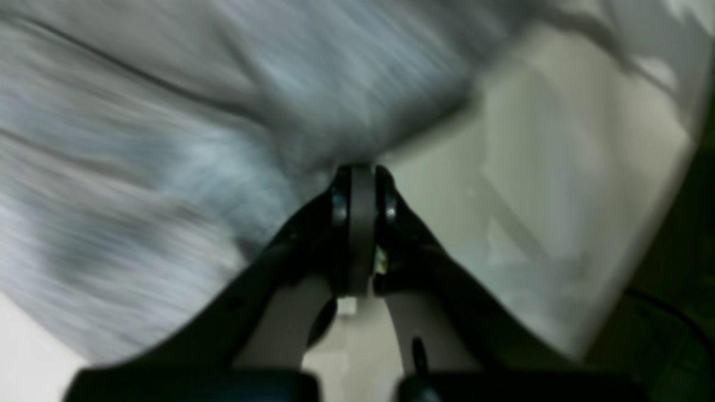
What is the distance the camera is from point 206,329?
5.4 cm

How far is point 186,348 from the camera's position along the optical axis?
0.050 metres

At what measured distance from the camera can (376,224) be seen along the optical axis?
9.6 centimetres

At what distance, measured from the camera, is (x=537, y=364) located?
0.164 ft

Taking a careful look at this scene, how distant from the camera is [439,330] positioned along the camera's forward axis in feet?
0.212

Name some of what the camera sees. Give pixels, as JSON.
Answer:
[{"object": "grey cloth", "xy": [167, 140]}]

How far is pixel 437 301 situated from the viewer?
6.6cm
